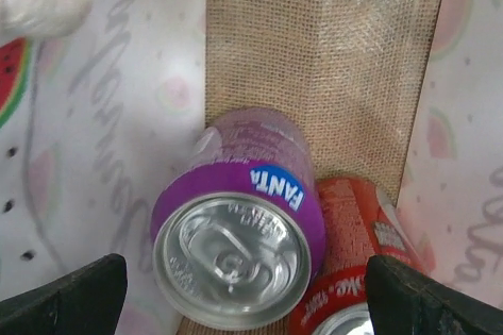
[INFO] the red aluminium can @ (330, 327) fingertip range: 4.0 cm
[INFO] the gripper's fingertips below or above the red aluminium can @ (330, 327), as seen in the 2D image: above
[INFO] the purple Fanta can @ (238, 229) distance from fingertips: 1.7 cm
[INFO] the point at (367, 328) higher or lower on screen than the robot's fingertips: lower
